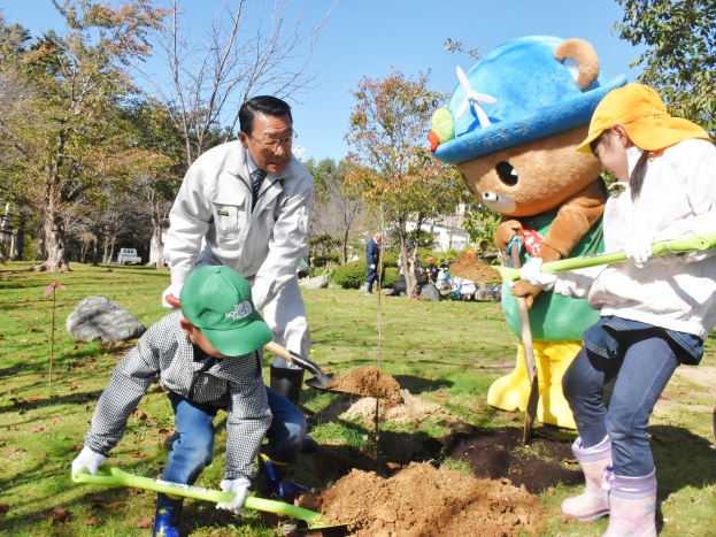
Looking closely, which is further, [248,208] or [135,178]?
[135,178]

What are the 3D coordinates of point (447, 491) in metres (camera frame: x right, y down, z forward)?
(0.43, 1.06, 2.79)

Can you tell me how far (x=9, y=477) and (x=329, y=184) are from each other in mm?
33748

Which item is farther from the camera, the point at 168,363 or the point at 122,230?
the point at 122,230

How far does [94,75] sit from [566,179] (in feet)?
75.1

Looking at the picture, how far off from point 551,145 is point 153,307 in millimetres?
9712

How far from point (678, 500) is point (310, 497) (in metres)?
1.87

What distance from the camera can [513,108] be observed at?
402 cm

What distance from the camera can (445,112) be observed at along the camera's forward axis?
4.37 metres

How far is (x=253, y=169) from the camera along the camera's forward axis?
140 inches

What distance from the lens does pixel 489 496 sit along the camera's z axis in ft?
9.17

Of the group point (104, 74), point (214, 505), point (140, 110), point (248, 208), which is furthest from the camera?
point (140, 110)

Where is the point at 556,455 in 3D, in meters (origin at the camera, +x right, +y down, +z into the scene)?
(1.22, 1.15, 3.59)

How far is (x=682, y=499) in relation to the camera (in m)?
3.00

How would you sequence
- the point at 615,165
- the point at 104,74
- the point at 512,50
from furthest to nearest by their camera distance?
the point at 104,74 → the point at 512,50 → the point at 615,165

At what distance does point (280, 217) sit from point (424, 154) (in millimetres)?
11884

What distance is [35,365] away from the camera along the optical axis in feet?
21.5

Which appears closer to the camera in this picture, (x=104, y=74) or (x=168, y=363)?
(x=168, y=363)

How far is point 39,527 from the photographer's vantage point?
110 inches

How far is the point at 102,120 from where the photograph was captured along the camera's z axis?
2311cm

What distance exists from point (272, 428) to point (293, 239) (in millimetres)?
1235

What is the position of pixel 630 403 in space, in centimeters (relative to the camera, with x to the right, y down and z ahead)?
(107, 53, 231)

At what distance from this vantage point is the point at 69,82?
23.5 meters
